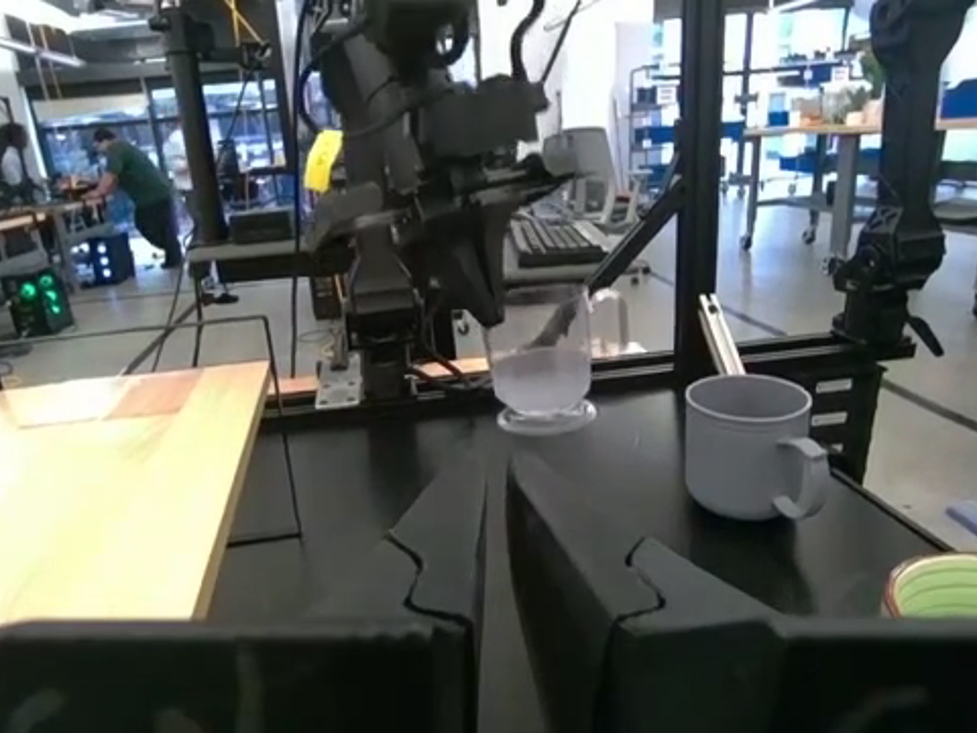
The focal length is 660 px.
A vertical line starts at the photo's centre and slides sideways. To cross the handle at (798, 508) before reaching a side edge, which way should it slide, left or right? right
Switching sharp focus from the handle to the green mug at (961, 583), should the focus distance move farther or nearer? nearer
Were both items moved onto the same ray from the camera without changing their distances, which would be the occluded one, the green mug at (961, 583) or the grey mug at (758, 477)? the grey mug
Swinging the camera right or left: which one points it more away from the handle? left
